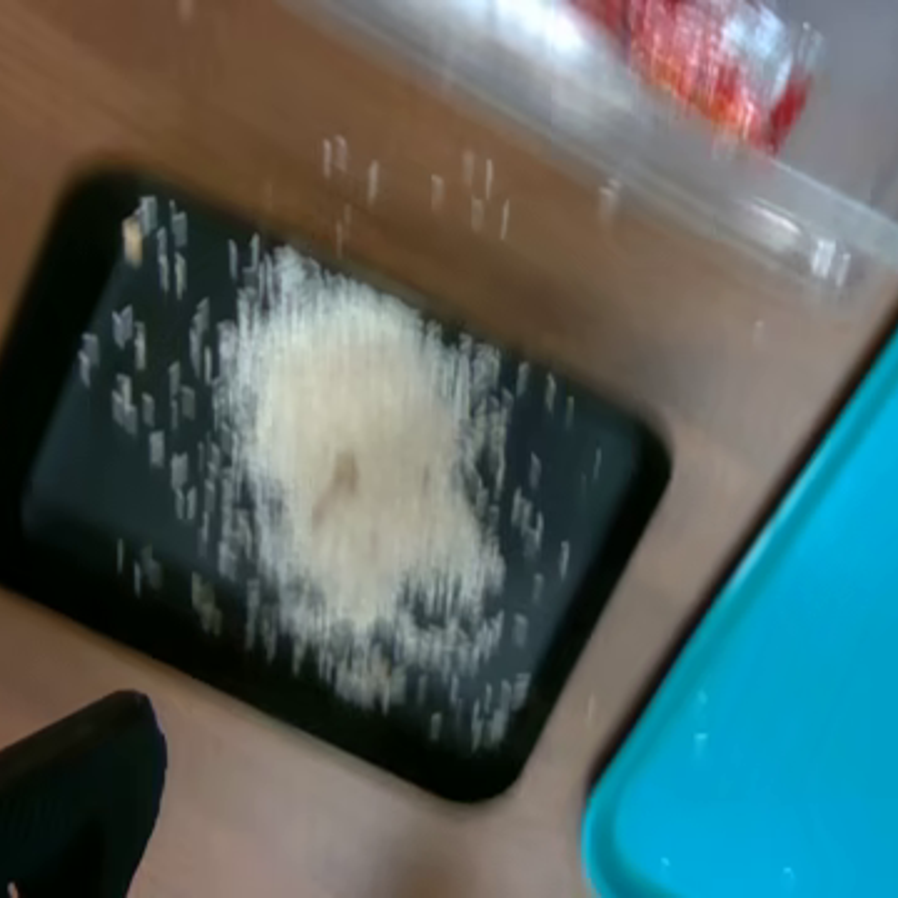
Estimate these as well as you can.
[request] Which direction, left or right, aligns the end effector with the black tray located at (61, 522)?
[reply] Left.
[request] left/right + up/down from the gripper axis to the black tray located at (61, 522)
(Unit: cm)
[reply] 22.9 cm left; 12.0 cm down.
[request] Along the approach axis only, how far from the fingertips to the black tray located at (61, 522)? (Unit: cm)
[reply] Approx. 24.7 cm.
